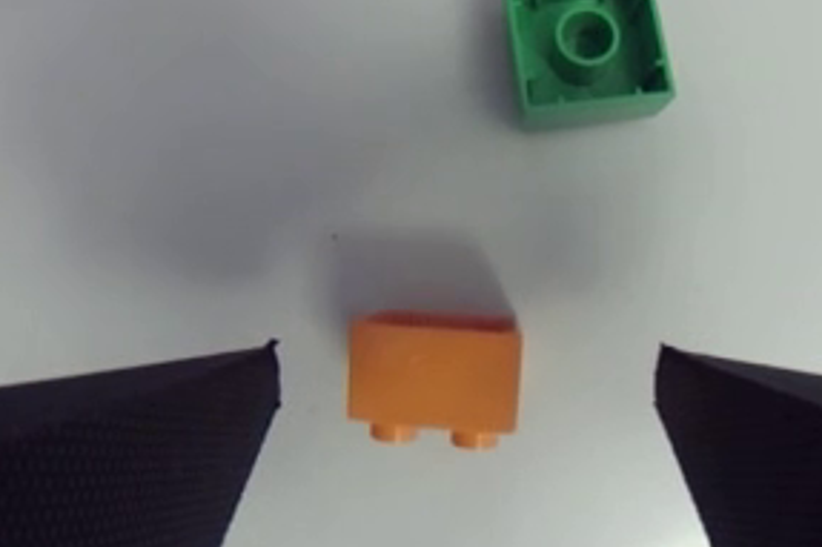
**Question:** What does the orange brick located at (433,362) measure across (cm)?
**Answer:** 2.1cm.

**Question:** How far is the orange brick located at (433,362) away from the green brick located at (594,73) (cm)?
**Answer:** 6.7cm.

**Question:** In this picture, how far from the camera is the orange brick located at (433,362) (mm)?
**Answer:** 116mm.

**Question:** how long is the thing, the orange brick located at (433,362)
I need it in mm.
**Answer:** 30mm.

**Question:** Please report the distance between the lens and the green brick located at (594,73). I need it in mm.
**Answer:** 133mm.

